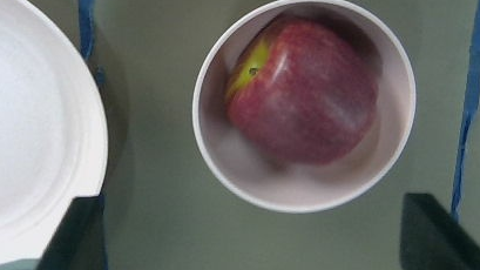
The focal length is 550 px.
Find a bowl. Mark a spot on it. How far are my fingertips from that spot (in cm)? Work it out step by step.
Where the fingertips would meet: at (250, 214), depth ≈ 15.9 cm
Bowl: at (284, 188), depth ≈ 31.5 cm
Forward = object depth - fingertip depth = 31.5 - 15.9 = 15.6 cm
Right of the fingertips ≈ 3.1 cm
Down from the fingertips ≈ 2.3 cm
Total distance = sqrt(forward^2 + right^2 + down^2) = sqrt(15.6^2 + 3.1^2 + 2.3^2) = 16.1 cm
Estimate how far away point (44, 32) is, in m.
0.30
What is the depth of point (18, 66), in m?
0.32
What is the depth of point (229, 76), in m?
0.31
